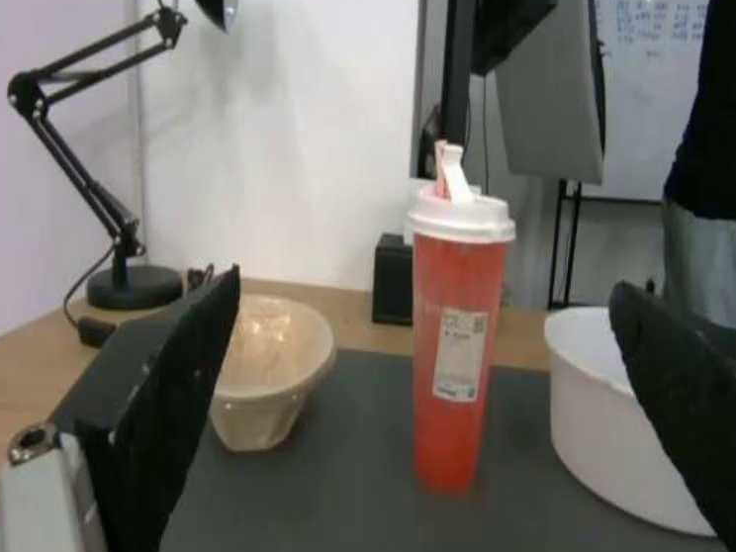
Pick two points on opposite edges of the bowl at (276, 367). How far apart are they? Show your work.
Actual span ≈ 16.8 cm
Endpoints: (252, 451), (296, 302)
Apparent span = √((296 − 252)² + (451 − 302)²) = 155 px
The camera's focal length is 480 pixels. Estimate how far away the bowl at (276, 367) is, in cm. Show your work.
Distance from the camera = focal length × actual span ÷ apparent span = 480 × 16.8 ÷ 155 = 52.0 cm
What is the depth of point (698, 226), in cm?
127.0
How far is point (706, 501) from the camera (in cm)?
9.3
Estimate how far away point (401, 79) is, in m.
0.878
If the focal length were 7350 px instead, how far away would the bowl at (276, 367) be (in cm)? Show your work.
Distance from the camera = focal length × actual span ÷ apparent span = 7350 × 16.8 ÷ 155 = 796.6 cm
